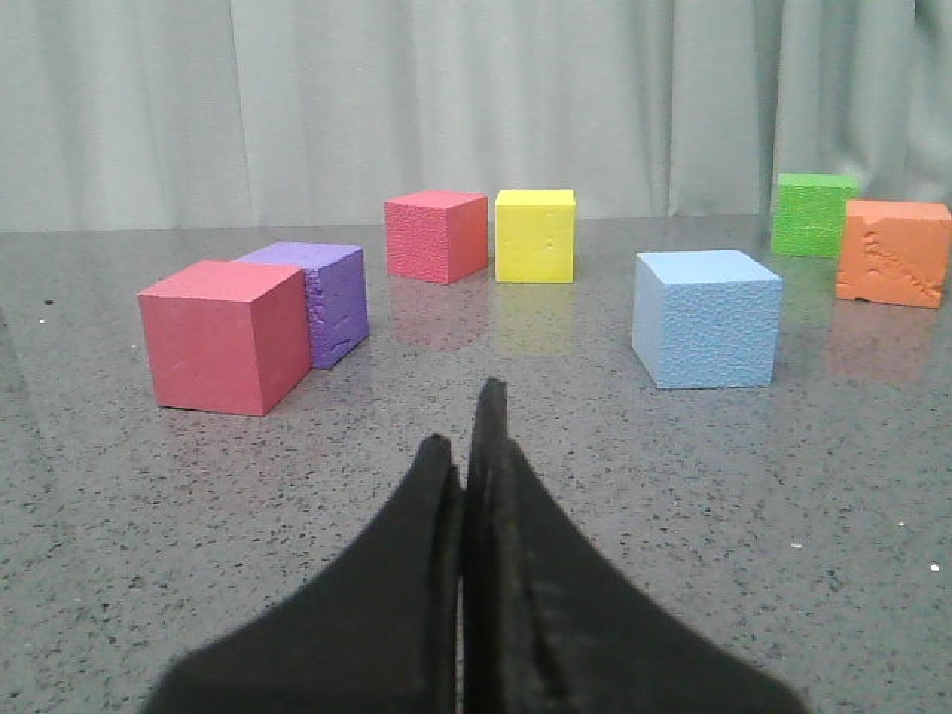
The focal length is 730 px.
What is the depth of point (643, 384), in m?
0.392
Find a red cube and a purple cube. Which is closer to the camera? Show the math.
Red cube: pixel (226, 323), depth ≈ 35.0 cm
Purple cube: pixel (335, 283), depth ≈ 41.7 cm
Depths: 35.0 < 41.7
Answer: red cube
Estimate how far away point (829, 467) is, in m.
0.310
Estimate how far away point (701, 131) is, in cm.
75.6
